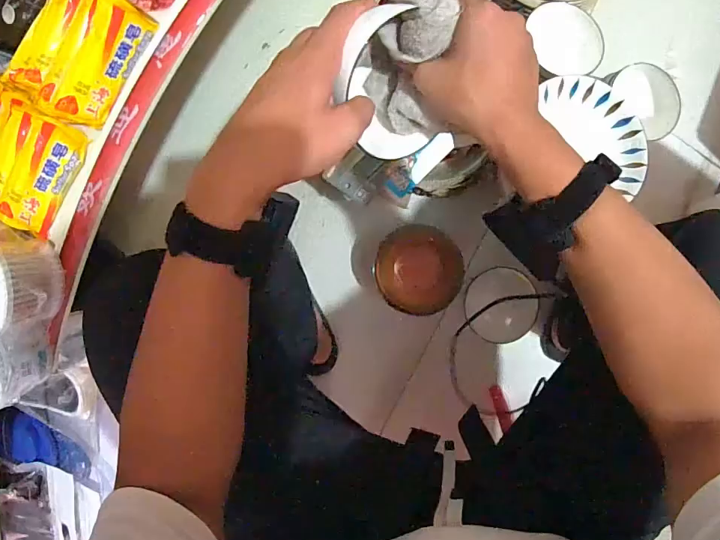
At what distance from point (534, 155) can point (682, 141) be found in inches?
25.78

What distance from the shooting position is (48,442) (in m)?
0.627

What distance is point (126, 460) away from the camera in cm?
27.7

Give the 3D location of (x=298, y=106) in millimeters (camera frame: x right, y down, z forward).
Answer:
(-39, -96, 261)

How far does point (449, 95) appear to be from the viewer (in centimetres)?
29.8

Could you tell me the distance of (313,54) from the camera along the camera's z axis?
0.893 feet

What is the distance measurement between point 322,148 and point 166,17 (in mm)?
194

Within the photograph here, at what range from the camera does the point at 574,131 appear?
52.7 centimetres

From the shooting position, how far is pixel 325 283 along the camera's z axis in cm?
83.4

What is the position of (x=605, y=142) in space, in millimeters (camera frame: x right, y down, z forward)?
(318, -169, 526)

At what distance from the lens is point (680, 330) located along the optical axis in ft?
0.724

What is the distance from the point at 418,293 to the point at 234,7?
567mm

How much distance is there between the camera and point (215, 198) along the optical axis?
26.4 centimetres

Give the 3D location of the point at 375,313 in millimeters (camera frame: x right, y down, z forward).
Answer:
(27, 78, 817)

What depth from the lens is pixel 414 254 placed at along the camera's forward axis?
71.6 centimetres
